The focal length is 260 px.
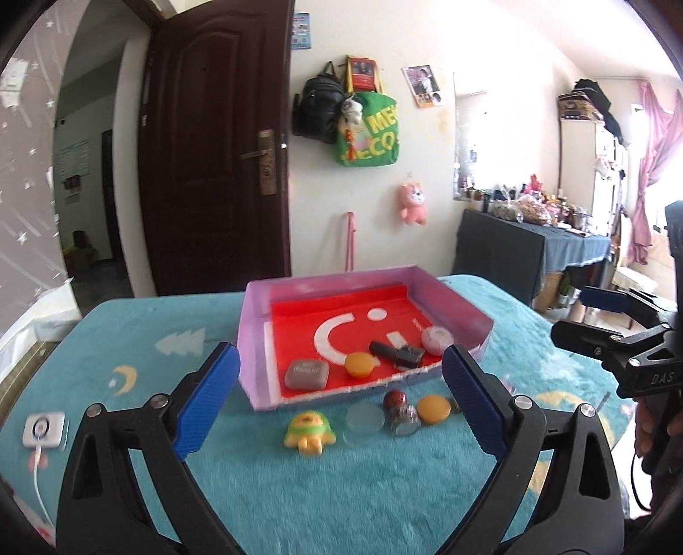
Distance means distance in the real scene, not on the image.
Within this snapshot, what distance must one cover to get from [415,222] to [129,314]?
1425 mm

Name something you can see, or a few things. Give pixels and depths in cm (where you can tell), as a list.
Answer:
- yellow-green toy (310, 432): 19.8 cm
- clear round lid (364, 419)

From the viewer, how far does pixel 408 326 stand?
407 mm

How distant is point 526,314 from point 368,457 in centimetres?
41.8

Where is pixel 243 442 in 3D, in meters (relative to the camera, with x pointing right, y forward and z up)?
(-0.094, 0.210, -0.169)

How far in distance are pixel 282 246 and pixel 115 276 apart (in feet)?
9.609

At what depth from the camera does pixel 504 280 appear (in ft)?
3.962

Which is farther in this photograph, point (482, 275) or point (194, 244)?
point (482, 275)

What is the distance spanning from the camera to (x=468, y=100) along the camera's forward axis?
4.188ft

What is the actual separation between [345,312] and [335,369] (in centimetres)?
14.0

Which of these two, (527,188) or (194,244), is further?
(527,188)

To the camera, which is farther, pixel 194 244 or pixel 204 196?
pixel 194 244

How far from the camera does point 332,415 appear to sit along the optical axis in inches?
9.85

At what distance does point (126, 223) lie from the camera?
3.570ft

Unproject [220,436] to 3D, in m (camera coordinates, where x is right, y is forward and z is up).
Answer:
(-0.120, 0.211, -0.167)

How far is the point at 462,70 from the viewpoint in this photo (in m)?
1.184

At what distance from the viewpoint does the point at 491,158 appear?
1459 mm

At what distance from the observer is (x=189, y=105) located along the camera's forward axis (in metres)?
0.833
